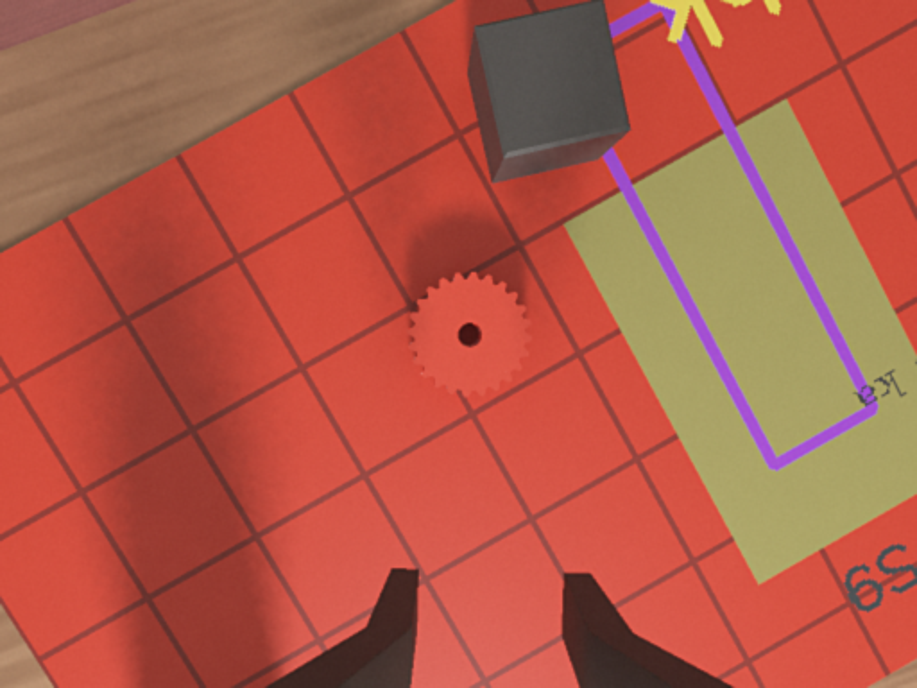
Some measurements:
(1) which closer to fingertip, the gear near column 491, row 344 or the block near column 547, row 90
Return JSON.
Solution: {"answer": "gear"}
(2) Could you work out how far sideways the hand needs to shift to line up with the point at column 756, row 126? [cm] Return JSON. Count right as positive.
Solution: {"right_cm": 8.1}
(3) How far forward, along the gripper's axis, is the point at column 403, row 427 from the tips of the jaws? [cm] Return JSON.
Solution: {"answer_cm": 4.6}
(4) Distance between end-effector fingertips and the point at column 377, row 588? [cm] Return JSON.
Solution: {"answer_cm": 5.8}
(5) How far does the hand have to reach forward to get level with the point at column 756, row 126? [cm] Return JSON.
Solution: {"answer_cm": 5.0}
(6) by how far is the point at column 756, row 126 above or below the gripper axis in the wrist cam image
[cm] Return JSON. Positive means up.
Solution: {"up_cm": 11.9}
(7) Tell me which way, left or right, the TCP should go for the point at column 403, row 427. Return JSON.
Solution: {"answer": "left"}
